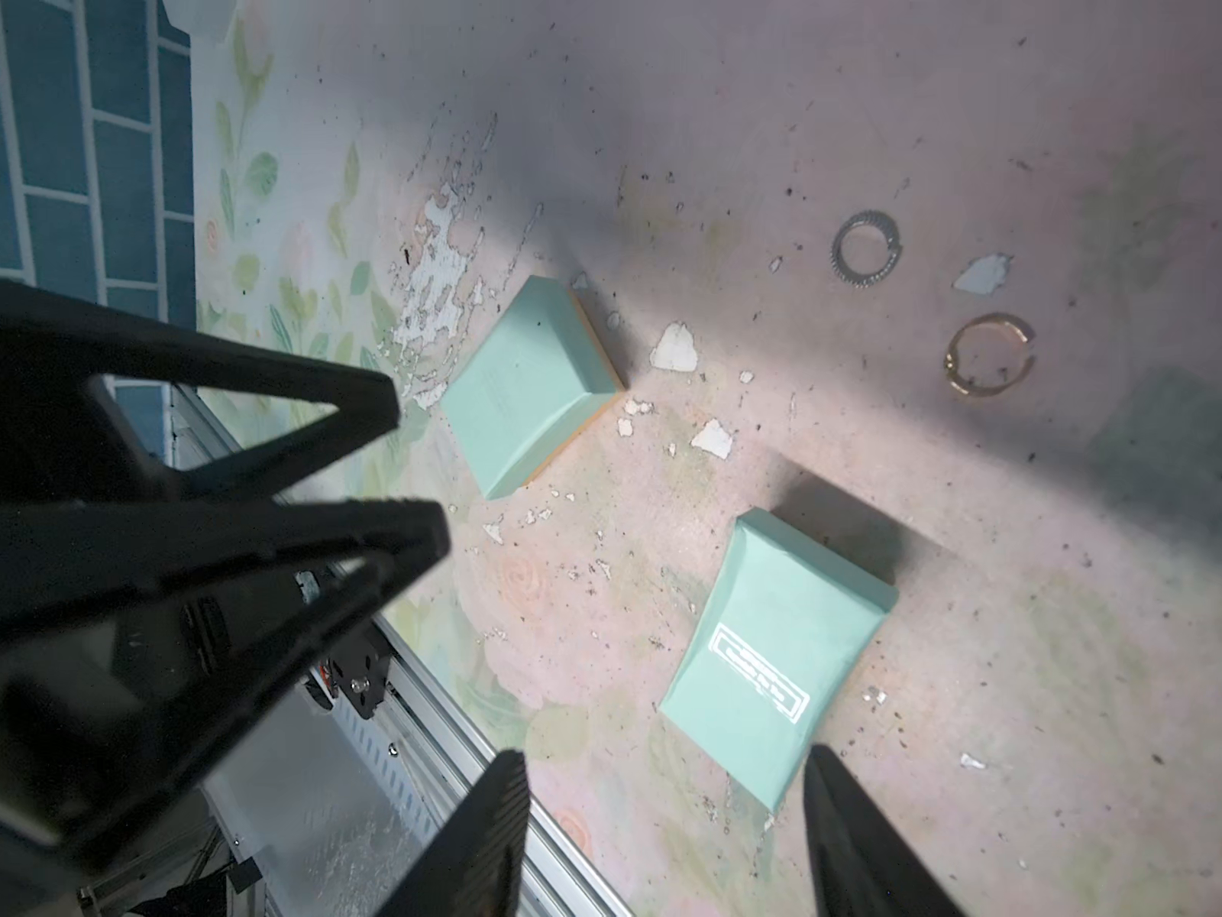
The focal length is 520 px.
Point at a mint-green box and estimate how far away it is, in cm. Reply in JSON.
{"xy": [793, 609], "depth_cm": 15.7}
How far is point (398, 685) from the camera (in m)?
0.36
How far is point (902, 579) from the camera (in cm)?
16.6
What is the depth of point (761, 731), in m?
0.17
